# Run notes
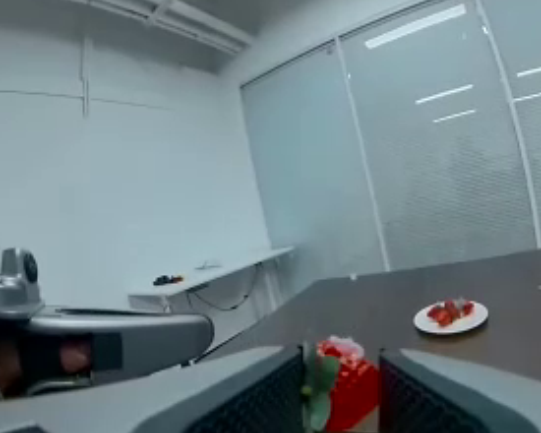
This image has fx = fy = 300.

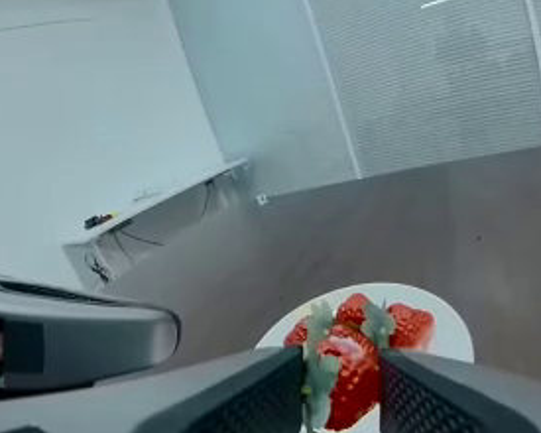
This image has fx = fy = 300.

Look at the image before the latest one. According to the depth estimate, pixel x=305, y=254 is 2.6 m from the camera.
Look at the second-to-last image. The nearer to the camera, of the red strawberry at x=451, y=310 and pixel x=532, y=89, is the red strawberry at x=451, y=310.
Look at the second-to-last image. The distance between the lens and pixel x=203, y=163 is 2.7 m.
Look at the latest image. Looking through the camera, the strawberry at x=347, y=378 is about 0.1 m away.
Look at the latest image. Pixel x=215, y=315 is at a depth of 0.3 m.
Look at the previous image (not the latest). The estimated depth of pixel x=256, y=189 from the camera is 2.9 m.
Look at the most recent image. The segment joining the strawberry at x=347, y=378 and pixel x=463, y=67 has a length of 1.5 m.
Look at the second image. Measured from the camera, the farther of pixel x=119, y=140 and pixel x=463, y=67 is pixel x=119, y=140.
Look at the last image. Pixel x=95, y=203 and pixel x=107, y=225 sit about 0.5 m from each other.
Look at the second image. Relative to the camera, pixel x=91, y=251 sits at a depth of 1.7 m.
